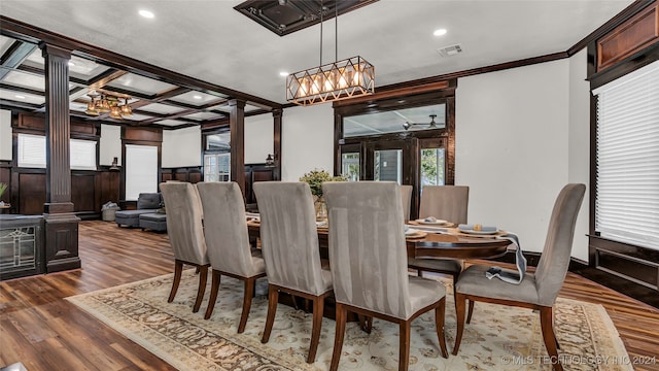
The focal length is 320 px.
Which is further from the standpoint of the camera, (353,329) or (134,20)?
(134,20)

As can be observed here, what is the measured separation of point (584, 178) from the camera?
12.5 ft

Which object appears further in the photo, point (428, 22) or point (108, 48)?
point (108, 48)

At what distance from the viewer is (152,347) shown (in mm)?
2041

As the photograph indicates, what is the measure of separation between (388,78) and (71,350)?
16.1ft

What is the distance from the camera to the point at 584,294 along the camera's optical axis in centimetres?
314

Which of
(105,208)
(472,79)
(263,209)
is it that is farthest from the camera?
(105,208)

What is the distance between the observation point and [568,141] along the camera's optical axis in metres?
4.10

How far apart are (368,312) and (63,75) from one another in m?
4.34

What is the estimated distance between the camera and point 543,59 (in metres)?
4.21

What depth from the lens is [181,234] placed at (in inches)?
106

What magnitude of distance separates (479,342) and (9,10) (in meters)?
5.05

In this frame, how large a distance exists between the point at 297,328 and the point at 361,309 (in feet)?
2.55

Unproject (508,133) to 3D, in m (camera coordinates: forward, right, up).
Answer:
(4.52, 2.49, 0.73)

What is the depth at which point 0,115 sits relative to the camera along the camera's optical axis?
23.7 feet

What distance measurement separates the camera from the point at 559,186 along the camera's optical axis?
13.7 ft

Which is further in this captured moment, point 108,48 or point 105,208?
point 105,208

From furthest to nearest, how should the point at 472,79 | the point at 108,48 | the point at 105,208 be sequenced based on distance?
the point at 105,208 → the point at 472,79 → the point at 108,48

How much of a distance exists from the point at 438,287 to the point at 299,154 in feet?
17.2

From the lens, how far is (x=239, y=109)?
614cm

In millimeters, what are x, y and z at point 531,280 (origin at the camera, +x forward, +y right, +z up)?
(1942, 1212, -571)

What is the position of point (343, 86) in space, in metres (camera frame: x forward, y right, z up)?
(2.87, 0.12, 0.88)

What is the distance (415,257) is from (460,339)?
0.59 meters
